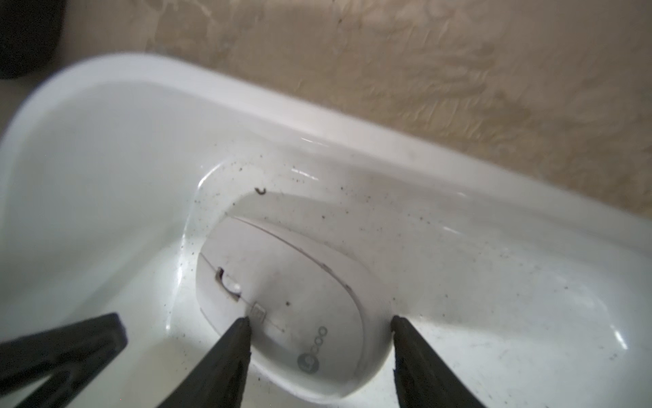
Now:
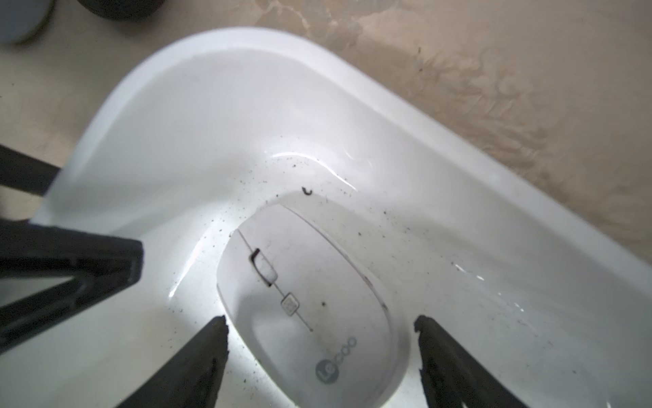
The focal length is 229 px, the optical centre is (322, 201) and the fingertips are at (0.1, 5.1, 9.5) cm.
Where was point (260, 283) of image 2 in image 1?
[229, 299]
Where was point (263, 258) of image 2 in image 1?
[226, 275]
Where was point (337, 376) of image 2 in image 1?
[318, 365]
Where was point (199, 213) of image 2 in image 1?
[166, 244]
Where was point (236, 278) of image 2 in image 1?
[210, 299]
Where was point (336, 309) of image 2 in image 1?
[300, 305]
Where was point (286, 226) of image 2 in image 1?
[238, 238]
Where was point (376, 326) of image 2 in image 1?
[342, 309]
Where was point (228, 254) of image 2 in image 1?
[199, 278]
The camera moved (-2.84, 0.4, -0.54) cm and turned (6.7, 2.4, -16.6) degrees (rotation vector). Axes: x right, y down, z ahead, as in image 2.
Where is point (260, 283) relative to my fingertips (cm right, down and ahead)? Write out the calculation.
Same point in image 1: (229, 299)
Lens distortion: small
Corrected for the turn = (229, 299) rotated by (-6.7, -2.4, 16.6) degrees = (182, 299)
Shift in x = 182 - 260 = -78 px
Pixels from centre = 182 - 322 = -140 px
Depth = (focal length * move right - pixels from centre * move ahead) / shift = (229 * (-2.84) - (-140) * (-0.54)) / (-78) = (-650.36 - 75.6) / (-78) = -725.96 / (-78) = 9.3 cm
Right of the camera: about -2.5 cm
Down from the camera: about 3.1 cm
Offset = (right, down, depth) - fingertips = (-2.5, 3.1, 9.3) - (0.1, 5.1, 9.5) = (-2.6, -2.0, -0.2) cm
Would the fingertips close on that exact spot? no
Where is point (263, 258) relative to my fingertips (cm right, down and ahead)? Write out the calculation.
Same point in image 1: (226, 275)
Lens distortion: small
Corrected for the turn = (226, 275) rotated by (-6.7, -2.4, 16.6) degrees = (188, 273)
Shift in x = 188 - 263 = -75 px
Pixels from centre = 188 - 322 = -134 px
Depth = (focal length * move right - pixels from centre * move ahead) / shift = (229 * (-2.84) - (-134) * (-0.54)) / (-75) = (-650.36 - 72.36) / (-75) = -722.72 / (-75) = 9.6 cm
Right of the camera: about -2.5 cm
Down from the camera: about 2.2 cm
Offset = (right, down, depth) - fingertips = (-2.5, 2.2, 9.6) - (0.1, 5.1, 9.5) = (-2.6, -2.9, 0.1) cm
Would the fingertips close on that exact spot? no
